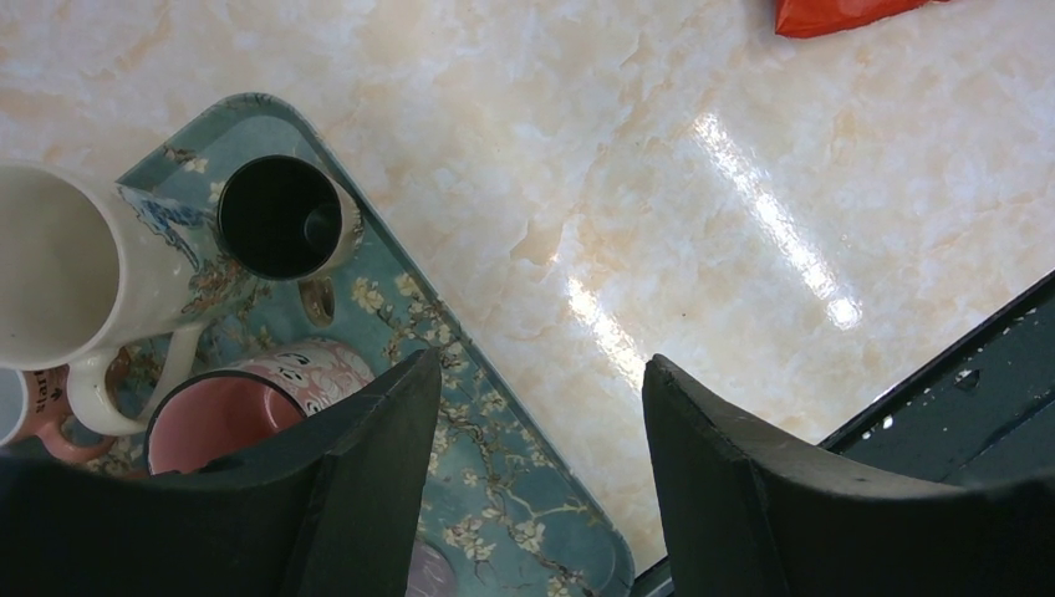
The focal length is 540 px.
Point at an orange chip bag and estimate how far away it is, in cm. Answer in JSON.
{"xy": [804, 25], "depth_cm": 34.4}
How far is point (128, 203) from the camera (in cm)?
25.1
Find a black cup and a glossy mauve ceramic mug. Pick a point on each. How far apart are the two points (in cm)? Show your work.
Black cup: pixel (280, 199), depth ≈ 32.2 cm
Glossy mauve ceramic mug: pixel (250, 398), depth ≈ 35.2 cm
Difference in the image plane ≈ 13.0 cm
Depth difference = 35.2 - 32.2 = 3.0 cm
Total distance = sqrt(difference in the image plane^2 + depth difference^2) = sqrt(13.0^2 + 3.0^2) = 13.3 cm
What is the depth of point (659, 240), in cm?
37.9
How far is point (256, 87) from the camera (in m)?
0.37
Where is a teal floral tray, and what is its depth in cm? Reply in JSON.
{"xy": [518, 527], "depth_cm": 39.1}
